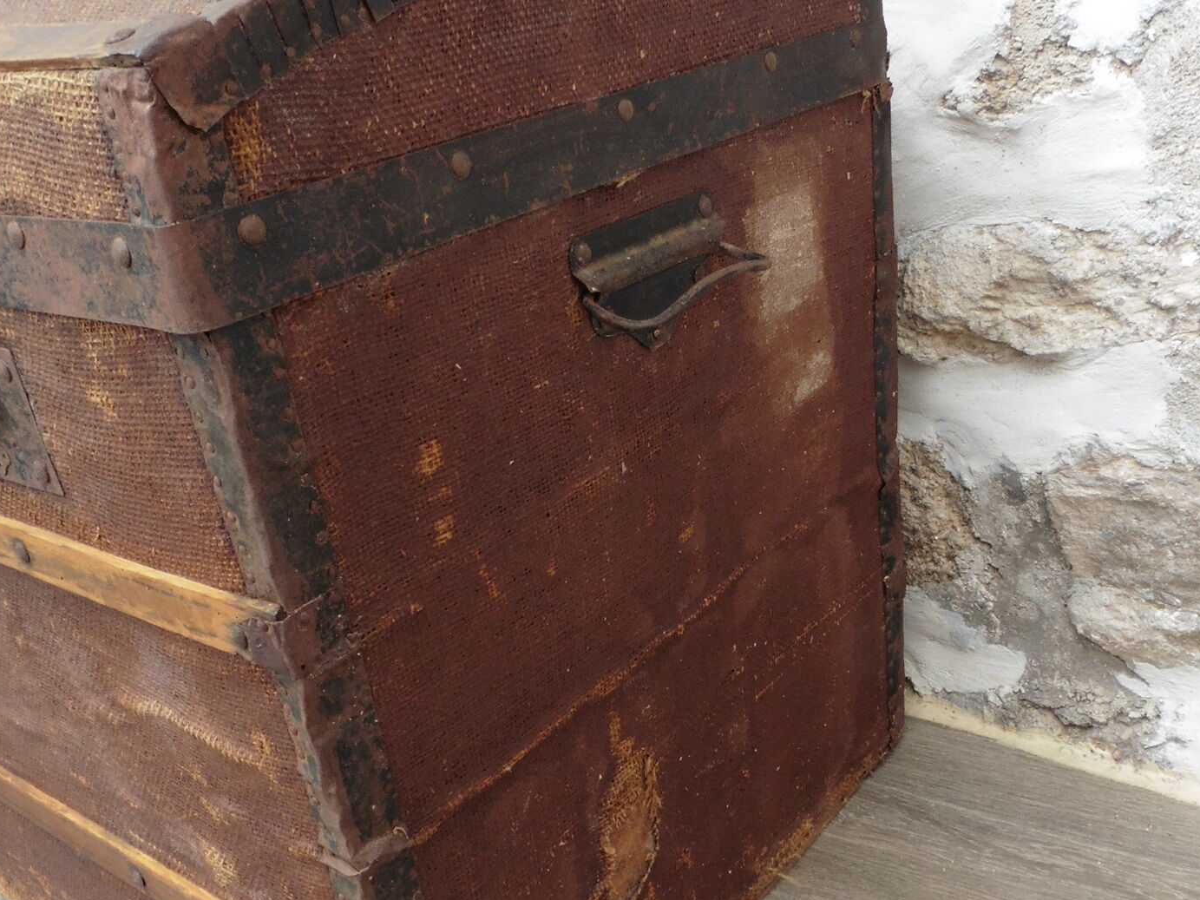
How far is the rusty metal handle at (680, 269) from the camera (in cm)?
60.4
